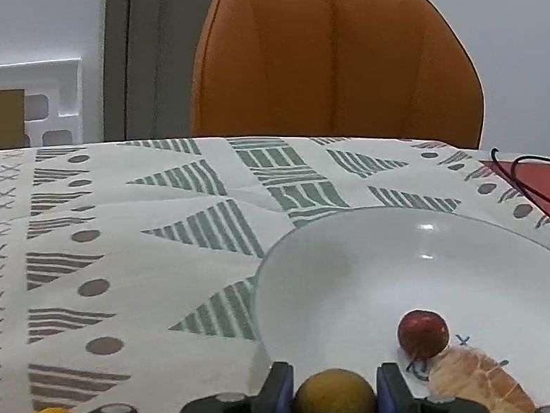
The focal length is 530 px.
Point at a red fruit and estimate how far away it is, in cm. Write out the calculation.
Position in the image: (423, 332)
Endpoints: (397, 334), (448, 334)
Span in pixels = 448 - 397 = 51 px
Actual span ≈ 2.6 cm
Depth = focal length * actual span / span in pixels = 530 * 2.6 / 51 = 27.0 cm
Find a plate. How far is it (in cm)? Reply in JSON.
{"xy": [337, 284], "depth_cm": 28.7}
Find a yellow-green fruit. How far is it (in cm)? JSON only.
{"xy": [333, 405], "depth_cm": 12.6}
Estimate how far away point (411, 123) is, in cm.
82.5
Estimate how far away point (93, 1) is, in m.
1.32
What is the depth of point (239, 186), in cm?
39.5
